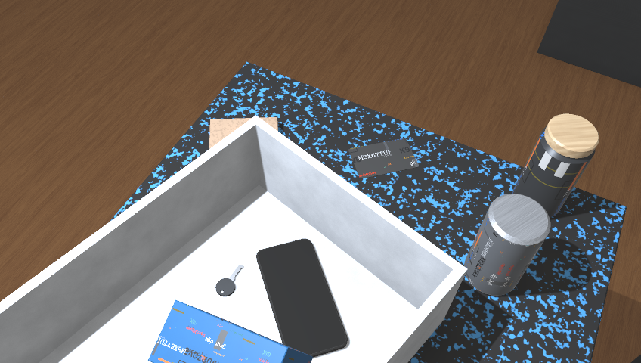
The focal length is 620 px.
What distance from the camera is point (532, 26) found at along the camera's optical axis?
255.4cm

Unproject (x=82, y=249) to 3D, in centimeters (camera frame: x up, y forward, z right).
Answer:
(-6.7, 61.0, -23.5)

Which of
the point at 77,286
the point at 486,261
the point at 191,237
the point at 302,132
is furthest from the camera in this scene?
the point at 302,132

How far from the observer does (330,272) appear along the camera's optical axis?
0.739 meters

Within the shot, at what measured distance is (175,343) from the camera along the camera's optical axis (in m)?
0.593

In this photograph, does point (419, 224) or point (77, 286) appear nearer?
point (77, 286)

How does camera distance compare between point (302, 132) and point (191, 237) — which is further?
point (302, 132)

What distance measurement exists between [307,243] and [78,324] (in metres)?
0.272

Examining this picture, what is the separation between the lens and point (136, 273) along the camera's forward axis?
706 millimetres

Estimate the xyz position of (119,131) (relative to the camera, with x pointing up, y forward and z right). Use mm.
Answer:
(172, 2110, -685)

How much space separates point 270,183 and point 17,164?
1.526m

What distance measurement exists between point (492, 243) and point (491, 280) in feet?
0.210

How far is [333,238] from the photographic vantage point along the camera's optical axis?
75.7 cm

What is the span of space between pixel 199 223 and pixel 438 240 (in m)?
0.297

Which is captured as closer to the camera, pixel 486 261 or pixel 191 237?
pixel 486 261

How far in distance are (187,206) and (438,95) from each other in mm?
1717

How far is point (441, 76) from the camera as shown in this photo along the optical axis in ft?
7.699

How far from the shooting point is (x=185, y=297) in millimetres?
711

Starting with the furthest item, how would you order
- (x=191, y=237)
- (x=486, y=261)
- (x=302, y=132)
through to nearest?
1. (x=302, y=132)
2. (x=191, y=237)
3. (x=486, y=261)

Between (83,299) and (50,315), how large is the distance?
0.125 ft

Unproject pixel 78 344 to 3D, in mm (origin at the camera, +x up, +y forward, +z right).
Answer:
(-177, 672, -263)

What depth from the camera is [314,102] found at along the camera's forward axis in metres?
0.914

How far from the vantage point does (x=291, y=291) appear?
0.713 m
